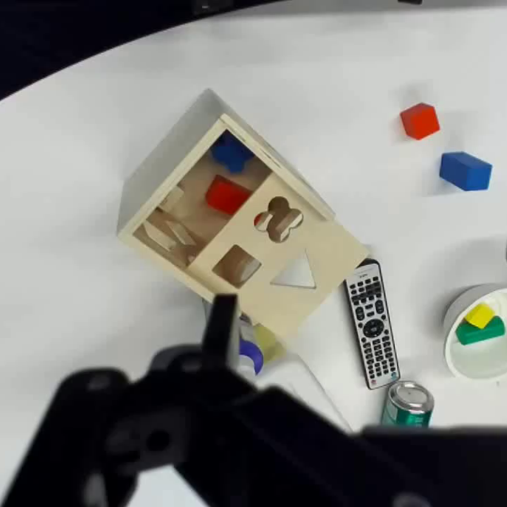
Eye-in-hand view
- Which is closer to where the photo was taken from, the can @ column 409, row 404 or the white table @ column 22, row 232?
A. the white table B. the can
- A. the white table
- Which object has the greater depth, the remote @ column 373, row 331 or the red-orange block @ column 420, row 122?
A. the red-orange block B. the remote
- B. the remote
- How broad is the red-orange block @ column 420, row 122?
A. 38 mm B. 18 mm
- A. 38 mm
